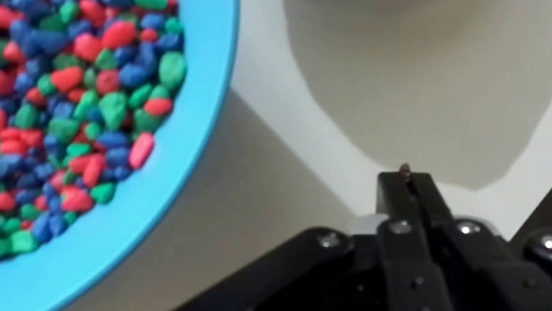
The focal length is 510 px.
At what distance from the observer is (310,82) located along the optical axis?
8.37 inches

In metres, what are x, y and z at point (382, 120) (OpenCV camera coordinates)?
(0.047, -0.015, 0.222)

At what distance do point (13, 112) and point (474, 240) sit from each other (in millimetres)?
135

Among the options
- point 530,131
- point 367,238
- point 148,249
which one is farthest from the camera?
point 530,131

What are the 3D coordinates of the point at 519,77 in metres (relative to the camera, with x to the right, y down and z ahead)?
(0.120, -0.038, 0.242)

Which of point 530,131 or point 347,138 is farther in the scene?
point 530,131

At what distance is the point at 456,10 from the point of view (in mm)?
231

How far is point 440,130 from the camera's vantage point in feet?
0.755

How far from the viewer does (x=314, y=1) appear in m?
0.212

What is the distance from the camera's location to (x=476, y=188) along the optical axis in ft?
0.774

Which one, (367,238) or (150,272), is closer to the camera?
(367,238)

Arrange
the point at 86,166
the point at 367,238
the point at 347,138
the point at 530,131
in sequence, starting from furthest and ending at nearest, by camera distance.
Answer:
1. the point at 530,131
2. the point at 347,138
3. the point at 86,166
4. the point at 367,238

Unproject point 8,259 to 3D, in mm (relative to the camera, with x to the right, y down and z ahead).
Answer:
(-76, 30, 151)

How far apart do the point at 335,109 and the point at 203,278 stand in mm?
87

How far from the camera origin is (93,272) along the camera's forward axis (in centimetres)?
12.4

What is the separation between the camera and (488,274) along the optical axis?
0.326 ft

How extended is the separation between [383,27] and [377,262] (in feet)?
0.450

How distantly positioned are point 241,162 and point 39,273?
3.45 inches

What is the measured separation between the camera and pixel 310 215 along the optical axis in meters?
0.213

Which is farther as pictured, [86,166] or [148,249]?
[148,249]

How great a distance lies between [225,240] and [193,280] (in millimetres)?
20

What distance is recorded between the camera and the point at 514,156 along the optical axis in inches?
9.52
